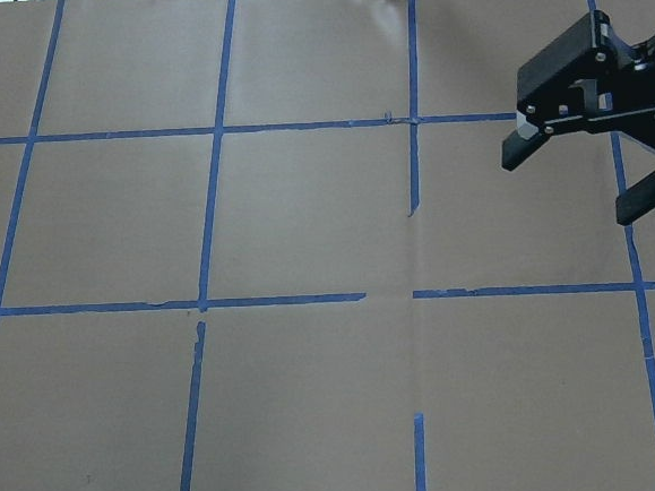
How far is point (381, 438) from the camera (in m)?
0.820
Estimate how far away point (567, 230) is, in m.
0.905
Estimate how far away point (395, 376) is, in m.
0.844
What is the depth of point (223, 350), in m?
0.867
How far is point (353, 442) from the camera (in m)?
0.818
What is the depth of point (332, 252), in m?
0.911
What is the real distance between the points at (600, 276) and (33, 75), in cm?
77.5
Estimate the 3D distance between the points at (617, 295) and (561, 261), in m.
0.072
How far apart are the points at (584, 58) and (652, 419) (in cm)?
50.9
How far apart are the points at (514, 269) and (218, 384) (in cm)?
34.9
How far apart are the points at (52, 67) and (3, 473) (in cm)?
54.1
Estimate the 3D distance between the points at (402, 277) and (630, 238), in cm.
26.4
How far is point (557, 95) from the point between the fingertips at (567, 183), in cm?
8.8
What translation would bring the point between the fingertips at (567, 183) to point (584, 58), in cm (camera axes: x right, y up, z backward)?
-1.3, 4.6, 10.3
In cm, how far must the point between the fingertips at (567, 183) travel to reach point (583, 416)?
38.4
